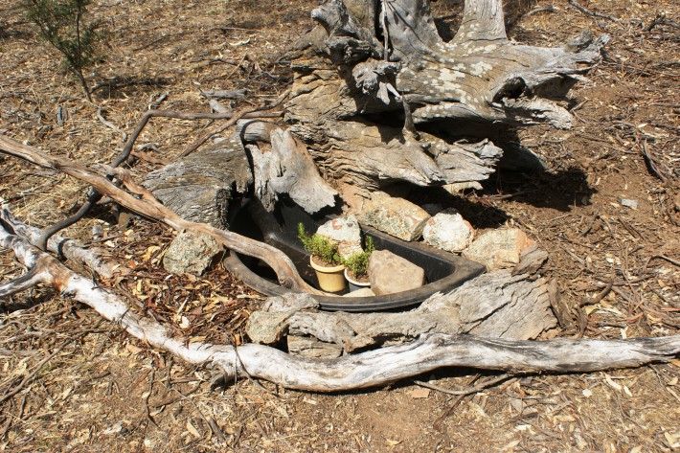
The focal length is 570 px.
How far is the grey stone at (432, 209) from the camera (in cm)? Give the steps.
Edge pixels: (421, 208), (443, 208)
Real span: about 16.2 cm
Apparent span = 443 - 421 = 22 px
Distance from the camera = focal length * real span / apparent span = 570 * 16.2 / 22 = 419.7 cm
